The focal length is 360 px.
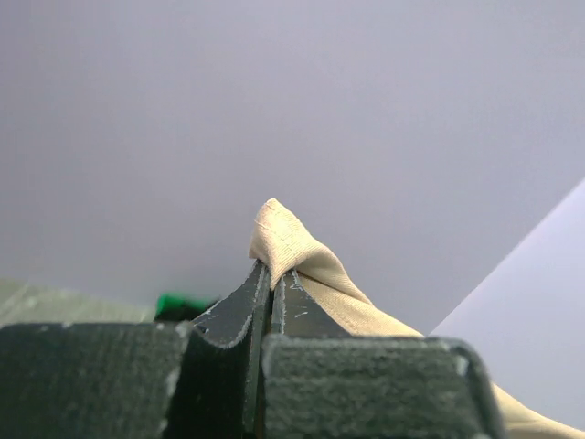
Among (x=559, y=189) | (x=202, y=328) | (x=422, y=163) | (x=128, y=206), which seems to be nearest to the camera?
(x=202, y=328)

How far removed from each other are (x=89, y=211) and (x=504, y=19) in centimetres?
81.4

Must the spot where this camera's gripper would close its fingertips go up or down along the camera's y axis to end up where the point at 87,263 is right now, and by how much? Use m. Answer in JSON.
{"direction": "down", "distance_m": 0.066}

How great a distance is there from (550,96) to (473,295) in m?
0.542

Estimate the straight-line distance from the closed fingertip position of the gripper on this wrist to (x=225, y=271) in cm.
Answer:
66.3

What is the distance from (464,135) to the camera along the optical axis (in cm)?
72.7

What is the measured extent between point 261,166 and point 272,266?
564 millimetres

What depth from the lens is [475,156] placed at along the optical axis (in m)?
0.761

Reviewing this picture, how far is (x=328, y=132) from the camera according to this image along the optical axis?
2.182ft

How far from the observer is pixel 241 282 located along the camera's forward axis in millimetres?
818

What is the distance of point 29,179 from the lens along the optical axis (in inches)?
23.69

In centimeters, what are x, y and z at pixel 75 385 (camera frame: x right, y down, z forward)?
(-1.9, 1.4, 3.1)

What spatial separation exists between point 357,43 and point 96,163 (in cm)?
48.6

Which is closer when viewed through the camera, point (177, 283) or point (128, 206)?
point (128, 206)

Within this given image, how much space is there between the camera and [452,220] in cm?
85.0

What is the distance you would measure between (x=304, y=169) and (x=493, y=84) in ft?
1.295

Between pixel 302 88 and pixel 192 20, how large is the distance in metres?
0.199

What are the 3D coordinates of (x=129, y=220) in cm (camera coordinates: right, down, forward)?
(-30.9, -0.2, 68.0)

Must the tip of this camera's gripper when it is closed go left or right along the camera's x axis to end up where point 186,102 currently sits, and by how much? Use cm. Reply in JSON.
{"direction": "left", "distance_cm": 16.7}

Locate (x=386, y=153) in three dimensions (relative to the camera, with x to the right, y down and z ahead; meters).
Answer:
(0.190, -0.137, 0.714)

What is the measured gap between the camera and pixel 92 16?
0.498 meters

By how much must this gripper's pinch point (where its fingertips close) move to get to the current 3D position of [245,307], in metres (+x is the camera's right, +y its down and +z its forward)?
(-0.006, 0.004, -0.058)

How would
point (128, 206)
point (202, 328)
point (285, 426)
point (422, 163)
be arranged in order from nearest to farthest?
point (285, 426) < point (202, 328) < point (128, 206) < point (422, 163)

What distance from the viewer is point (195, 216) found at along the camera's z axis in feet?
2.306

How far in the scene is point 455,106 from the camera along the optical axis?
2.255 feet

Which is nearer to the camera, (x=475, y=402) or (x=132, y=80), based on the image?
(x=475, y=402)

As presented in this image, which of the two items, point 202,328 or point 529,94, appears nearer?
point 202,328
